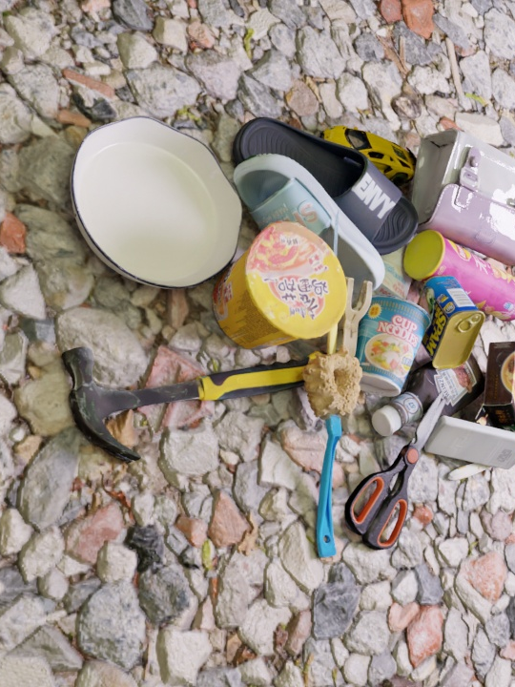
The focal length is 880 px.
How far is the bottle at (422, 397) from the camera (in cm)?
119.4
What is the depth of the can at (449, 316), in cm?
118.7
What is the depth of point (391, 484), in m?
1.119
